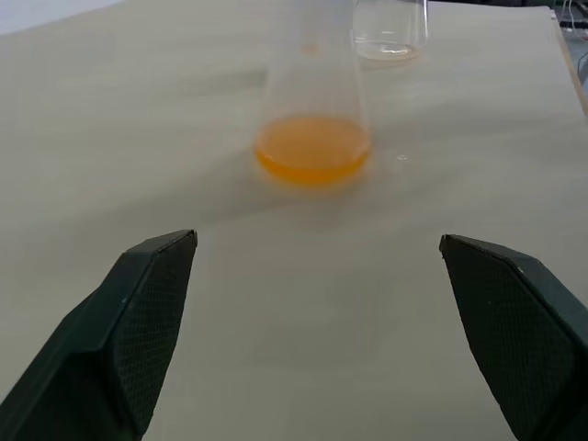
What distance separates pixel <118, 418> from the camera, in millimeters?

Approximately 63 mm.

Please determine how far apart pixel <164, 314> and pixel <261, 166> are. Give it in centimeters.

Approximately 19.6 cm.

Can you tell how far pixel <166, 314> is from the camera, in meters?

Approximately 0.077 m.

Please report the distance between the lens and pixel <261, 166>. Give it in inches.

Approximately 10.3 in.

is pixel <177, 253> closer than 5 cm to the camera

No.

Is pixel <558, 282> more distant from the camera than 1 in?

Yes.

